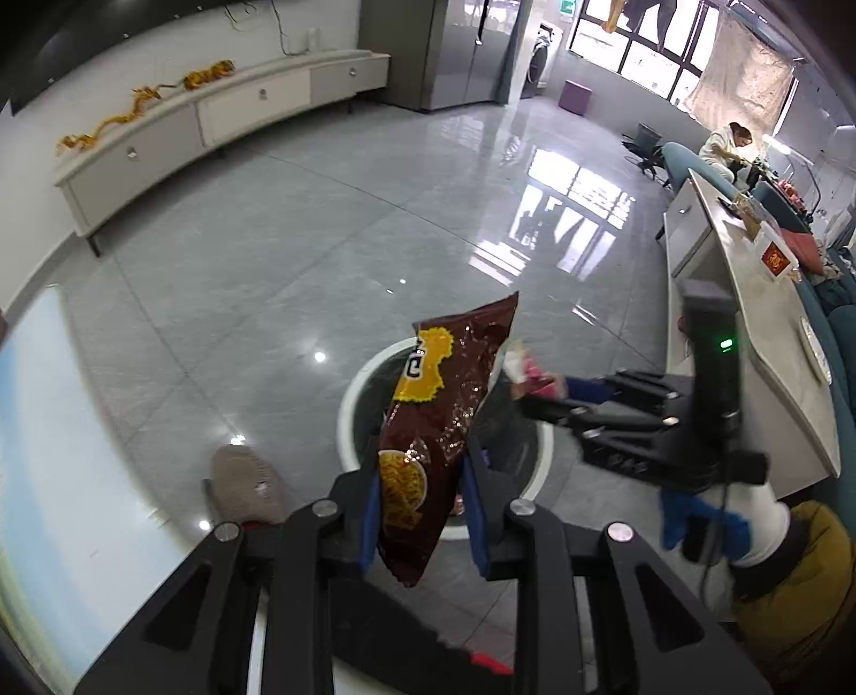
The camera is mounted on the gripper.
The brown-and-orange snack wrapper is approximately 3 cm in width.
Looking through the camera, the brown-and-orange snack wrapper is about 11 cm away.
